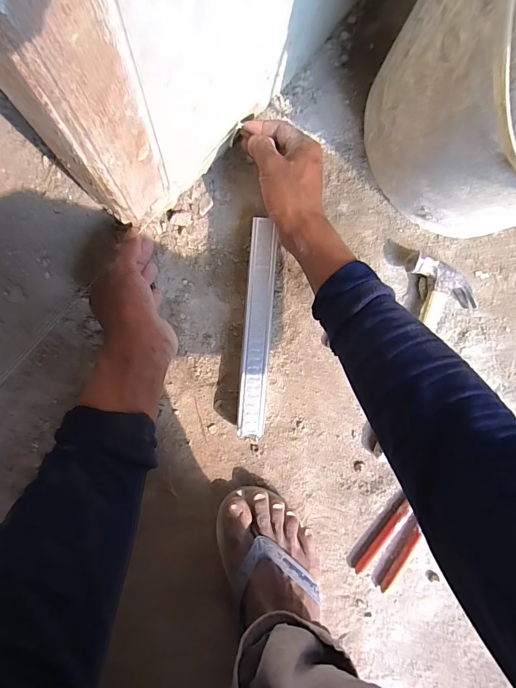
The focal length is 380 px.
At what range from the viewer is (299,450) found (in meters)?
0.484

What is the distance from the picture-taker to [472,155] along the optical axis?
0.347 metres

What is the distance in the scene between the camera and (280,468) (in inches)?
18.93

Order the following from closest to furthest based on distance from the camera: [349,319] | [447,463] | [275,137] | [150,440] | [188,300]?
[447,463] < [150,440] < [349,319] < [275,137] < [188,300]

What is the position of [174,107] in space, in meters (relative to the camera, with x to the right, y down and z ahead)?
(-0.064, -0.181, 0.292)

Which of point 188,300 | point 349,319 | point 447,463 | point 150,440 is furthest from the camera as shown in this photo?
point 188,300

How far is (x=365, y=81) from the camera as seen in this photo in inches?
19.22

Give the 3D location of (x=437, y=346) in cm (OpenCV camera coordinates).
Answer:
(14.3, 0.2, 30.5)

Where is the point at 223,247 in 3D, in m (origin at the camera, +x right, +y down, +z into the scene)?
(-0.042, -0.119, 0.470)

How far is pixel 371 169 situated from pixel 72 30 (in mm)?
395

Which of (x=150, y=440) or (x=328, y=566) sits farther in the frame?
(x=328, y=566)

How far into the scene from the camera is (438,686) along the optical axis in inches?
19.47

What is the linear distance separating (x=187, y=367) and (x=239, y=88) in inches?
11.79

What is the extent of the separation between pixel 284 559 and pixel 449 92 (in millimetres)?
492

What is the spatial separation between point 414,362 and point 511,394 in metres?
0.314

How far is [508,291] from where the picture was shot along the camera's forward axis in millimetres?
516

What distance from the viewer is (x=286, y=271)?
0.479m

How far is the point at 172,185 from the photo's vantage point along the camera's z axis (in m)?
0.387

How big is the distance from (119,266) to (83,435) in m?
0.155

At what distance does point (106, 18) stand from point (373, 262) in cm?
38.7

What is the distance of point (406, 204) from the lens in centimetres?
46.7

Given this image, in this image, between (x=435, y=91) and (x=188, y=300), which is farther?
(x=188, y=300)

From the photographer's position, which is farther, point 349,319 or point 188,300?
point 188,300
